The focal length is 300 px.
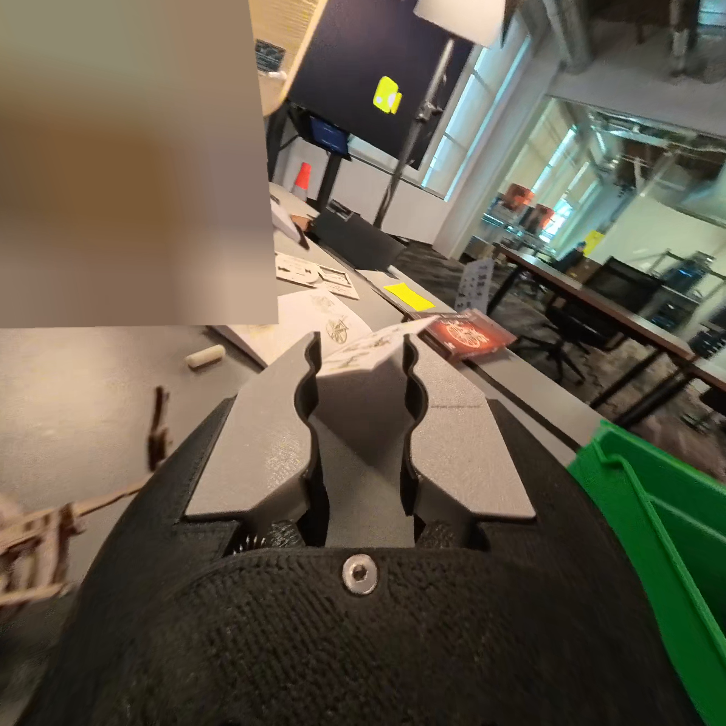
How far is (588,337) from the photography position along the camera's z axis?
236.7cm

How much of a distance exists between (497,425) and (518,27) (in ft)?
19.02

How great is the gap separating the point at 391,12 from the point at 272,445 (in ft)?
7.29

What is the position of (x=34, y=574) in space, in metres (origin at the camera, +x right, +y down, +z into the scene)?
(-0.108, 0.070, 0.101)

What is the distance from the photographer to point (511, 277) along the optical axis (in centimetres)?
241.3

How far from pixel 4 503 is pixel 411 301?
1.666 ft

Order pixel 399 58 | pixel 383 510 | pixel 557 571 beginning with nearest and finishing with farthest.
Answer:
pixel 557 571, pixel 383 510, pixel 399 58

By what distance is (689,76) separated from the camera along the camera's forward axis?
10.638ft

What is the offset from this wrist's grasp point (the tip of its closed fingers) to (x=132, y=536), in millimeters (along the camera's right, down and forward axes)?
(-45, 47, -94)

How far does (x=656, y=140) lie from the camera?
13.888ft

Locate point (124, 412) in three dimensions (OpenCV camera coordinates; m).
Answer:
(-0.138, 0.029, 0.176)

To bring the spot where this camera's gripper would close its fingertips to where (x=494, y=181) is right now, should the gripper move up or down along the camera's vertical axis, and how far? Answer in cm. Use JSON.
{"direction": "up", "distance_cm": 277.6}

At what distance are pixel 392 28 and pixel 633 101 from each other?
3.92 m

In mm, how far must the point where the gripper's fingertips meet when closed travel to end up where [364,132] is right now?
2093

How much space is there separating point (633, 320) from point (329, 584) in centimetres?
224.9

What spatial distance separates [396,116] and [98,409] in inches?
89.10

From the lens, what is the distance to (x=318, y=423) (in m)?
0.23

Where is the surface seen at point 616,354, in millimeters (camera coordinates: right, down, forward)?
(3694, -119, 4445)

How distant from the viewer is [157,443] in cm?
10.8

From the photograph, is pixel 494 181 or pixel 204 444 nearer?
pixel 204 444

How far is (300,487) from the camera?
0.228 feet

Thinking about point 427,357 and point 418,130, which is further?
point 418,130

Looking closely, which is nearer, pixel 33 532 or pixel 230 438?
pixel 230 438

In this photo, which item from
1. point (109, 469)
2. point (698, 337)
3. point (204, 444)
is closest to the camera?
point (204, 444)

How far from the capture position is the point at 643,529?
12.1 centimetres

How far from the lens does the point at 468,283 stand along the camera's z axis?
2.43 metres

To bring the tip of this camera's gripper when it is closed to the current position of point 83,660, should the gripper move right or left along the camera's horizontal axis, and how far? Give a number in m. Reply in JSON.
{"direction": "left", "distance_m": 0.040}
